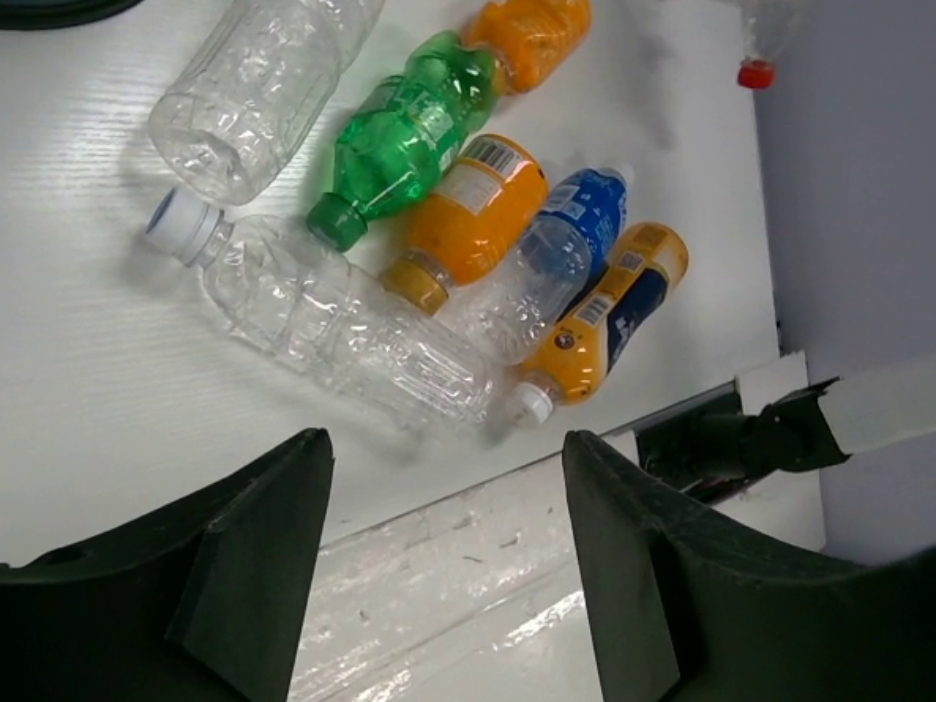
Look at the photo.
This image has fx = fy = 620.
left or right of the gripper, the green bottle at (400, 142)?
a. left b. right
a
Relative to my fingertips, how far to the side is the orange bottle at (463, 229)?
right 3mm
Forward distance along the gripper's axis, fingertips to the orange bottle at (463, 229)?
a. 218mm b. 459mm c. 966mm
a
